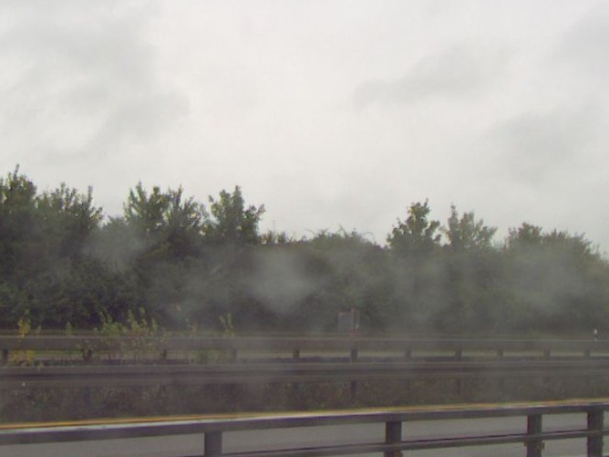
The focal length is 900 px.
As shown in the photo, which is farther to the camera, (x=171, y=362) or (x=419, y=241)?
(x=419, y=241)

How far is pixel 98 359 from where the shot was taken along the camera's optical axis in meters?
12.9

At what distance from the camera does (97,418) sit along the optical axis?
11.3 metres

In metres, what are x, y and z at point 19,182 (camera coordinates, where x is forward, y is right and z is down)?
(39.66, -12.93, -2.06)

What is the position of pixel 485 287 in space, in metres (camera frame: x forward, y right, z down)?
(56.45, 10.67, 3.50)

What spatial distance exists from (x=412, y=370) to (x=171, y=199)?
30.0 m

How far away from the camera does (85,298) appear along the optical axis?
39.5 metres

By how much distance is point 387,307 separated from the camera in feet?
168

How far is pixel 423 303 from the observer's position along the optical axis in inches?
2053

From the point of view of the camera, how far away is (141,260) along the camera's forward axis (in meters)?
42.5

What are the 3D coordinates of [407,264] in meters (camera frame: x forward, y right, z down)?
(52.67, 5.67, 2.00)

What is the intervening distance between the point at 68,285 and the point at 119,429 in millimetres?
29644

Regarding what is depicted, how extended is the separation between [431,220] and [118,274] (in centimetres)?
2202

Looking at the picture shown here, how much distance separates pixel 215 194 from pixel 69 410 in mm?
34831

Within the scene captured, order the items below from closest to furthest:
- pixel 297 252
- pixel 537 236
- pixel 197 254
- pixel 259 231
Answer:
1. pixel 197 254
2. pixel 297 252
3. pixel 259 231
4. pixel 537 236

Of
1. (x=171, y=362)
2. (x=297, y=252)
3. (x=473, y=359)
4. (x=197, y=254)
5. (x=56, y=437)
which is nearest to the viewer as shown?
(x=56, y=437)

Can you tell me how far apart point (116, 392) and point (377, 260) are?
129 feet

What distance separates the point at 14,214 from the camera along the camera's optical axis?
128 ft

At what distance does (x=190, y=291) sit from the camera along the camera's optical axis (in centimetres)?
4279

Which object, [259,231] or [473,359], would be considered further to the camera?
[259,231]

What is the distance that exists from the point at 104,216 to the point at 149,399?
31702 millimetres

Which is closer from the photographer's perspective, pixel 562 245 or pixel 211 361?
pixel 211 361

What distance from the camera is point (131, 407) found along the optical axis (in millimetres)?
13142
